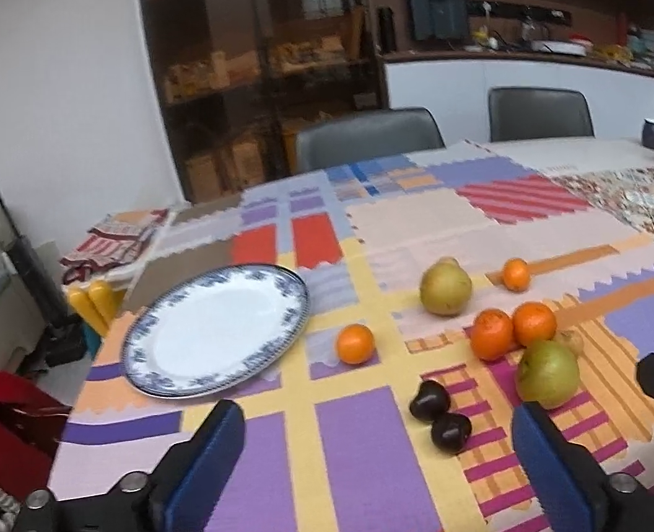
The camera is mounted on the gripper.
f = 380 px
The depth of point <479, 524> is 6.8 inches.
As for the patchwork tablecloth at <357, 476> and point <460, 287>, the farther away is point <460, 287>.
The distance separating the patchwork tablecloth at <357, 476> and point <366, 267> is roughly 10.4 inches.
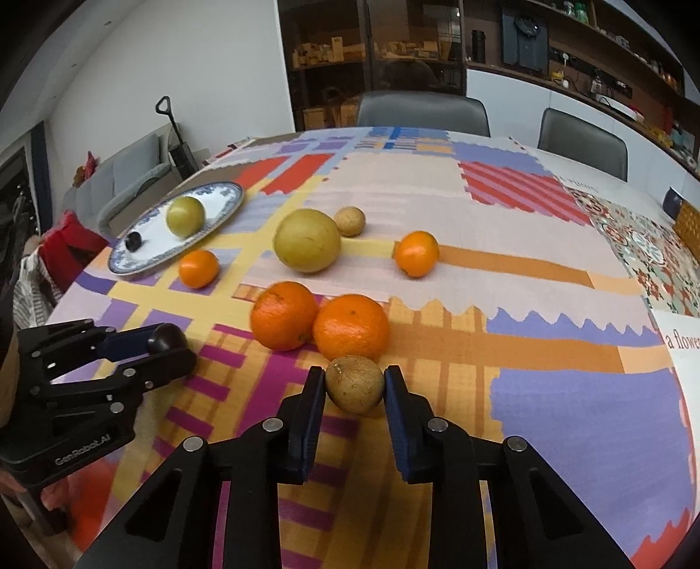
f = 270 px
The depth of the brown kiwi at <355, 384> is 4.2 inches.
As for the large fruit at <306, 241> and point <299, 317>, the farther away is the large fruit at <306, 241>.
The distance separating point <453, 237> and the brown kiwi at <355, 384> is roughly 7.0 inches.
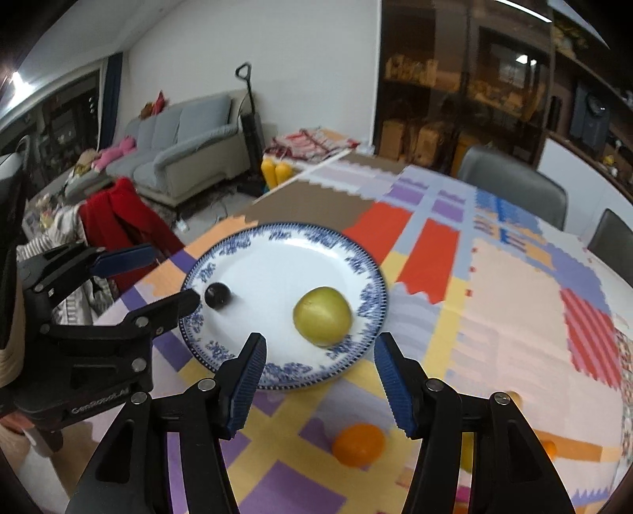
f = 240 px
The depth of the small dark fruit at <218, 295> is 8.8 inches.
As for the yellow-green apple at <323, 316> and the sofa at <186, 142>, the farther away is the sofa.
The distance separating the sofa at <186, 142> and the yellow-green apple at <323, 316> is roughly 70.3 inches.
